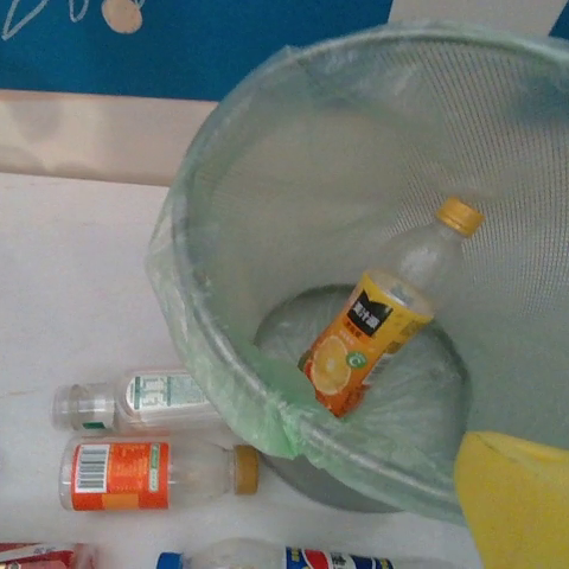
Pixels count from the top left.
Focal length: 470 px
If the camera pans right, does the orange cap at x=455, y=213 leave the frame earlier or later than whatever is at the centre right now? Later.
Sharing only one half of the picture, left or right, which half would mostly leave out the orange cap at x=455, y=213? Left.
